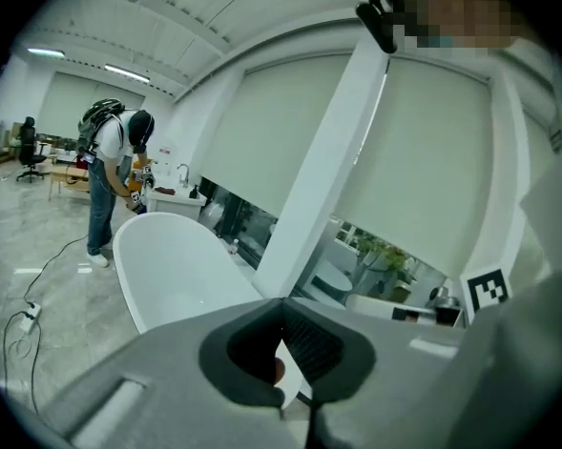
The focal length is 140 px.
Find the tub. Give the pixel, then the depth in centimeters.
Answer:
(174, 274), 94.3 centimeters

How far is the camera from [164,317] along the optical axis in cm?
71.4

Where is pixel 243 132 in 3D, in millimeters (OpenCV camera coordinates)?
(-374, -924, 1298)

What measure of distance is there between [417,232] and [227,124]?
2054mm

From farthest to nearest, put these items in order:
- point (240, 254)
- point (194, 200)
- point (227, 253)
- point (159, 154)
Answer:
point (159, 154) → point (240, 254) → point (194, 200) → point (227, 253)

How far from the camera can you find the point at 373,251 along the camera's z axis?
91.4 cm

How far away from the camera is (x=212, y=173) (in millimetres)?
1561

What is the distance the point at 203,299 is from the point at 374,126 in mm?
1692

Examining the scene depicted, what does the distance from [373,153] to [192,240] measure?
138.0 centimetres

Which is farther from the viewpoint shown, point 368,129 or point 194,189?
point 194,189

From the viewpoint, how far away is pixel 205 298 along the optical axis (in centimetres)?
98.3

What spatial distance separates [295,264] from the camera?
0.758 meters

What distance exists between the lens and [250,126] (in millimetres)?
1256

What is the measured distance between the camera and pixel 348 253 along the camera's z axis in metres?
1.011

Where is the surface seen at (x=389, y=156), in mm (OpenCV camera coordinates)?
(589, -376, 634)

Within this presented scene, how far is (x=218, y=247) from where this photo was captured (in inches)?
40.71

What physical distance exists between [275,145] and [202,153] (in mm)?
1188

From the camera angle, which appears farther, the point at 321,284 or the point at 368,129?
the point at 321,284
